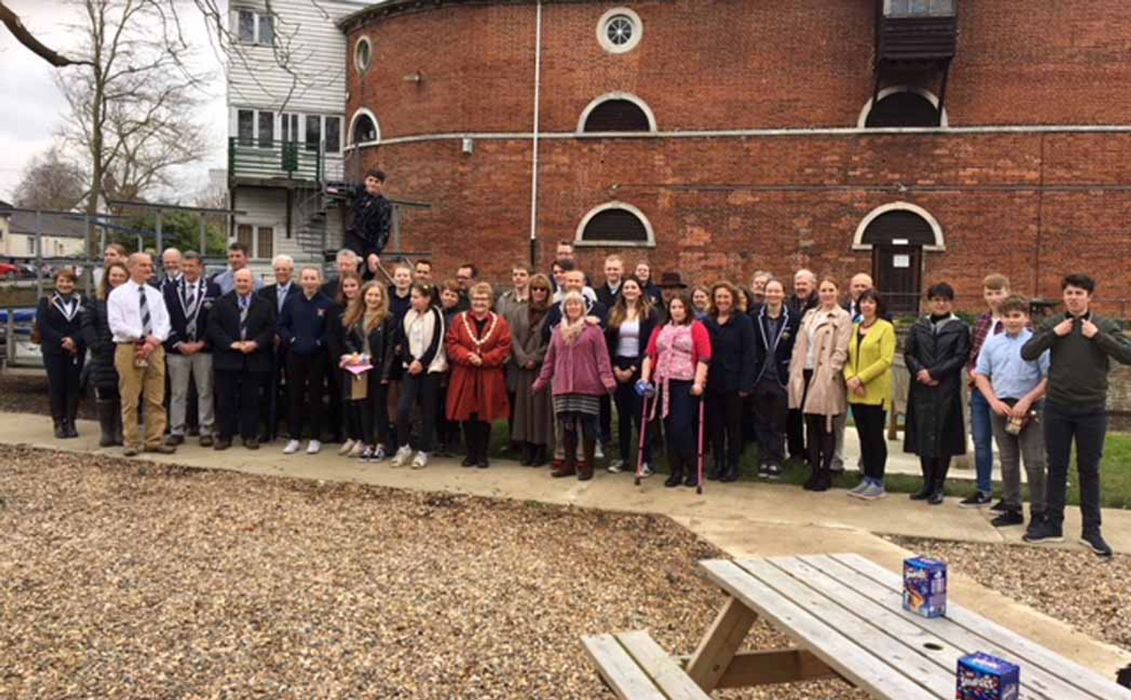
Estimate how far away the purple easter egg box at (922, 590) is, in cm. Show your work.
Opposite edges: (925, 556), (925, 618)
True size ≈ 23.0 cm
Size in the image = 618 - 556 = 62 px
Focal length ≈ 890 px
Depth = focal length * true size / size in the image = 890 * 23.0 / 62 = 330.2 cm
